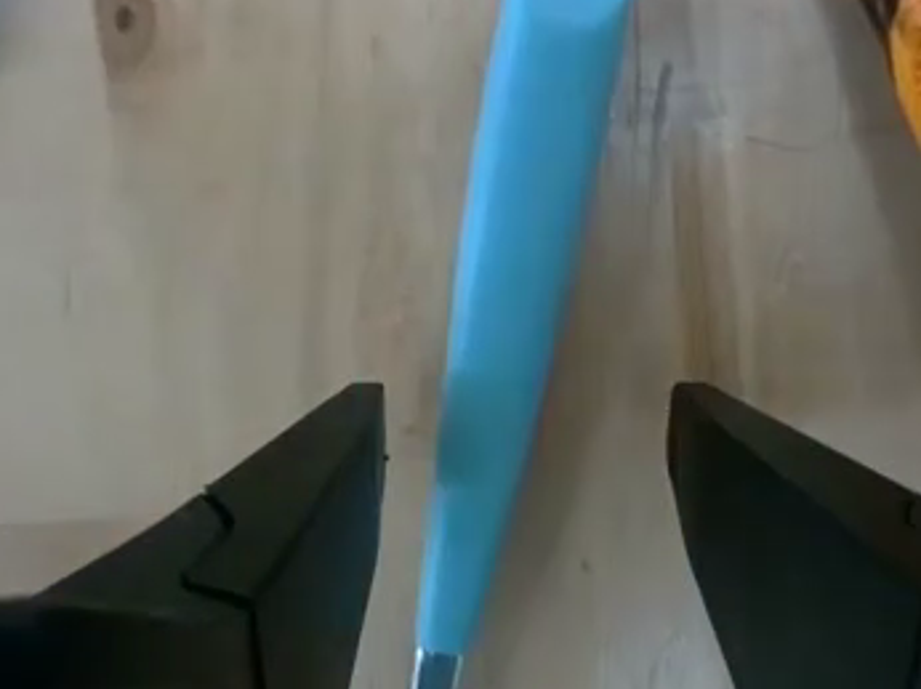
Prompt: On the wrist camera, does the arm need to shift up or down to be pointed dead at the light blue utensil handle at (515, 232)?
Response: Up, in its own frame.

Prompt: what's the side-to-side gap from the fingers to the light blue utensil handle at (515, 232)
Response: Roughly 0.3 cm to the left.

Prompt: distance from camera to the light blue utensil handle at (515, 232)?
Response: The depth is 10.0 cm.

